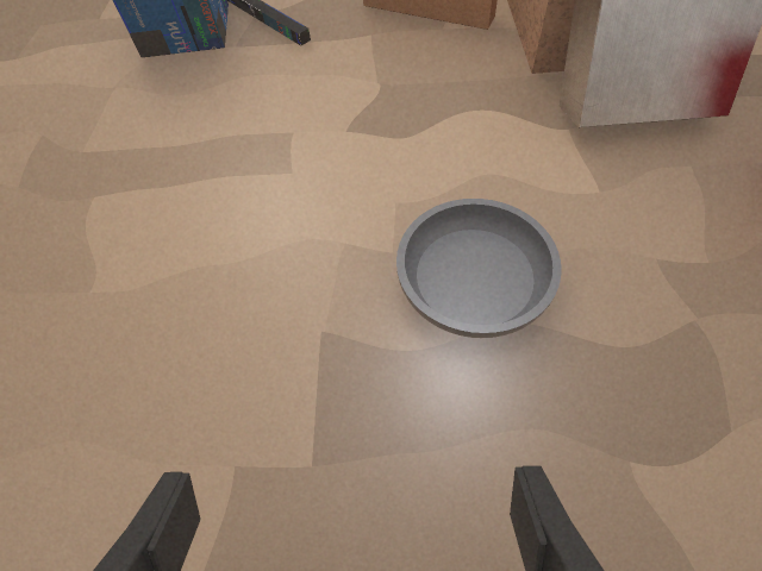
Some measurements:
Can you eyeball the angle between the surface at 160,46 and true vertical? 0°
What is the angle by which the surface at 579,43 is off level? 90°
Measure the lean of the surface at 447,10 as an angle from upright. 0°
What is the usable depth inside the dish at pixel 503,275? 13 mm
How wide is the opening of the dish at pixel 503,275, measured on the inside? 69 mm
